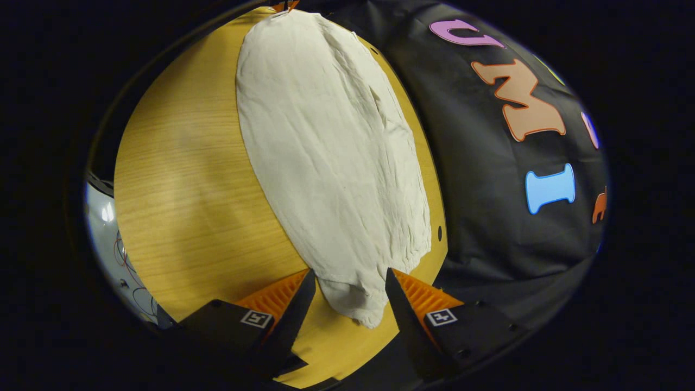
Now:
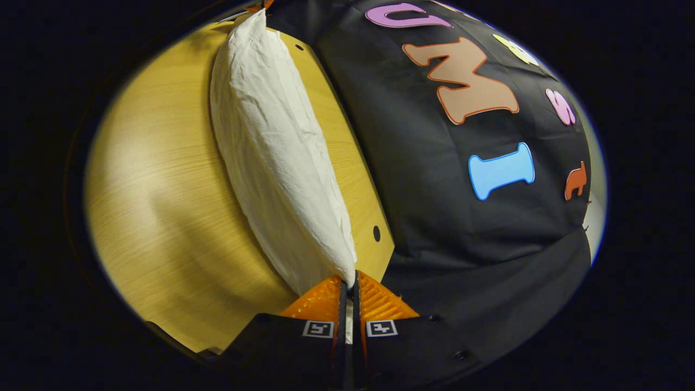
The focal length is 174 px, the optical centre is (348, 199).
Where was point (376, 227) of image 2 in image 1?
[440, 227]
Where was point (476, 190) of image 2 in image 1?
[529, 204]
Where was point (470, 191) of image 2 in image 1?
[524, 204]
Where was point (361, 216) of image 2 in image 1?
[432, 213]
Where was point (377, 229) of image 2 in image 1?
[440, 230]
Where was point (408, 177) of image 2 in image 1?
[474, 185]
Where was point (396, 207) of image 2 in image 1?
[459, 212]
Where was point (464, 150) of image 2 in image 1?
[523, 166]
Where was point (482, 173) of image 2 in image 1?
[536, 189]
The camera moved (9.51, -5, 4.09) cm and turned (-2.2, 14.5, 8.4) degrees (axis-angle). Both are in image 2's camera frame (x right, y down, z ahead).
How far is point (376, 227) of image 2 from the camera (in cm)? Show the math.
In image 1: (440, 227)
Lens distortion: too large to triangulate
Depth by eye ~ 54.5 cm
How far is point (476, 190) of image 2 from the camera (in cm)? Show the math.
In image 1: (529, 204)
Lens distortion: too large to triangulate
Depth by eye ~ 47.0 cm
